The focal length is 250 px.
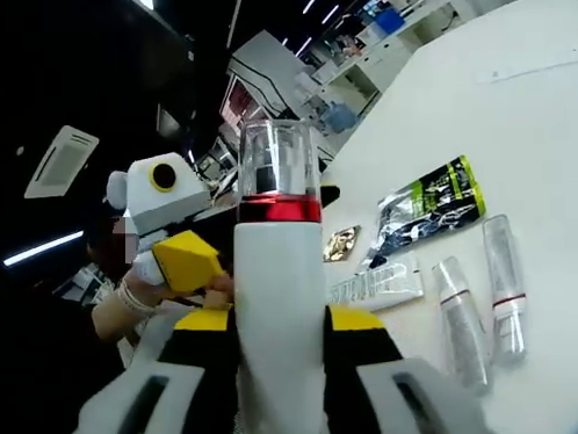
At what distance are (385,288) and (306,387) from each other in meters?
0.169

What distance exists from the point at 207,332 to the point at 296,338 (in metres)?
0.034

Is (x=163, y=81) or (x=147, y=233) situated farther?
(x=163, y=81)

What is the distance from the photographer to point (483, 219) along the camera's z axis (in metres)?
0.191

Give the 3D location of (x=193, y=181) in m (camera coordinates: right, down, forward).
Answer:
(-0.085, -0.031, 0.204)

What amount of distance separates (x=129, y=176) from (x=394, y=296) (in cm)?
26.3

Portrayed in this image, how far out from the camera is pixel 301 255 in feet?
0.310

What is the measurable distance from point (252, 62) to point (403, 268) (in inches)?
193.62

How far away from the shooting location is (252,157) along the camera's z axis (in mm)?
103

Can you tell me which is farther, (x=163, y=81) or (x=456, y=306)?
(x=163, y=81)

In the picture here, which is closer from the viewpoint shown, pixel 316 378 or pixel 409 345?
pixel 316 378

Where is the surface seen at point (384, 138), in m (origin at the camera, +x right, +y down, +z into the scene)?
(0.219, -0.175, 0.505)

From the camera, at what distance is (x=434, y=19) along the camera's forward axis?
196.9 cm

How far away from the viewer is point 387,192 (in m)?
0.373

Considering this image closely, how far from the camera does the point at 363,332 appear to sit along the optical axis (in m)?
0.084

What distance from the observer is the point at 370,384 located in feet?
0.177

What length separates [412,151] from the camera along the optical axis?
38.0cm

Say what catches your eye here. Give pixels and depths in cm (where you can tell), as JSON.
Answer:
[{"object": "white tube", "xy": [377, 289], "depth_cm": 23.4}, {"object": "sachet", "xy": [428, 204], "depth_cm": 27.0}, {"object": "white bottle", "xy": [279, 315], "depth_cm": 8.9}, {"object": "white table", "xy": [563, 131]}]
